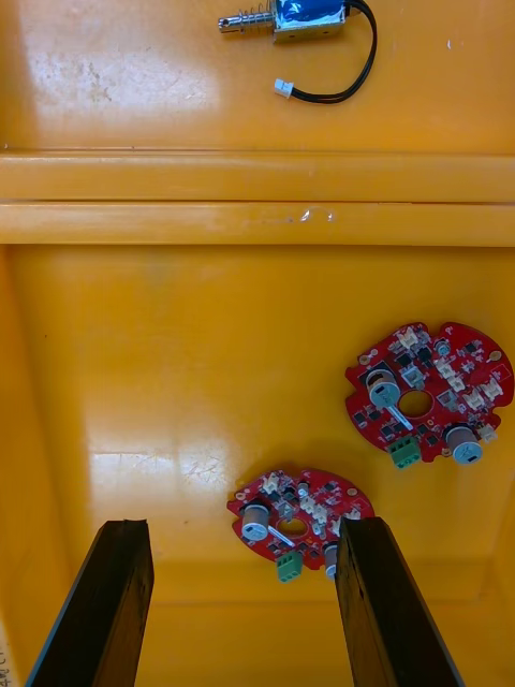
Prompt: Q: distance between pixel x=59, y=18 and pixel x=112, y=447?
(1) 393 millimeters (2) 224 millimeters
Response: (2)

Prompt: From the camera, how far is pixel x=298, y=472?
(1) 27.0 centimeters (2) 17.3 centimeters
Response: (1)

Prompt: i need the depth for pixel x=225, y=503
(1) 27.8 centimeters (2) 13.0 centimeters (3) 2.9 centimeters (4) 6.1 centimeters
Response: (1)

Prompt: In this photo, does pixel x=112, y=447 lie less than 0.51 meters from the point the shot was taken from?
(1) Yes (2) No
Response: (1)

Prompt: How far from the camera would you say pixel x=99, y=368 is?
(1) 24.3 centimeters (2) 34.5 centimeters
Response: (1)

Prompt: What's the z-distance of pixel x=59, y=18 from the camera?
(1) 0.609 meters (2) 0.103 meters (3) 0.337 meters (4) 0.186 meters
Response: (4)

